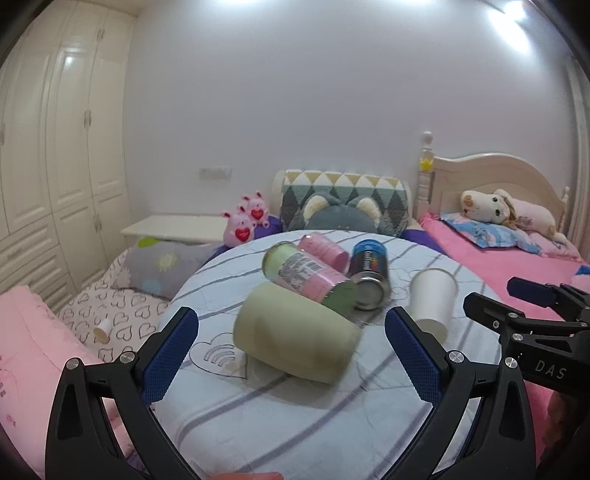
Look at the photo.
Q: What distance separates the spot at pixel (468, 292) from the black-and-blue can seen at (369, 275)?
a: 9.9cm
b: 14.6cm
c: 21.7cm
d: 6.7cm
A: c
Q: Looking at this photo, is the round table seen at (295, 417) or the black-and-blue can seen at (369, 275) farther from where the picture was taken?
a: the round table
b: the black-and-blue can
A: b
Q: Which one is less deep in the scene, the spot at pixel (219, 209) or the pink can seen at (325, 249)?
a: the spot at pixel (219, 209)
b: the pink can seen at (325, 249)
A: b
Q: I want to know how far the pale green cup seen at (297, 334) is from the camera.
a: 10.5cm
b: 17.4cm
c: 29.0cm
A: b
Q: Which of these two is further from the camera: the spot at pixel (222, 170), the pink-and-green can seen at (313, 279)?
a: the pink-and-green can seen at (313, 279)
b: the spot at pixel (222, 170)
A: b
